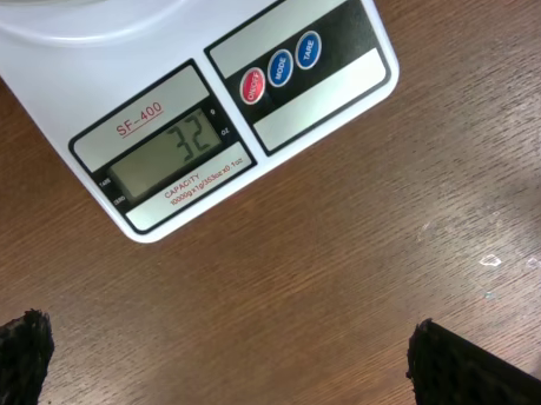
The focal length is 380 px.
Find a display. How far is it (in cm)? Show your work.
Location: (187, 140)
Edge pixels: (119, 185), (211, 127)
Apparent size = √((211 − 119)² + (185 − 127)²) = 109 px
Actual size ≈ 5.1 cm
Depth = focal length × actual size / apparent size = 380 × 5.1 / 109 = 17.8 cm
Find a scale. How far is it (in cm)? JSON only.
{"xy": [178, 86], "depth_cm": 16.7}
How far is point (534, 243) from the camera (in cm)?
21.8
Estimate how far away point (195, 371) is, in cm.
22.7
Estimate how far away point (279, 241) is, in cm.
21.0
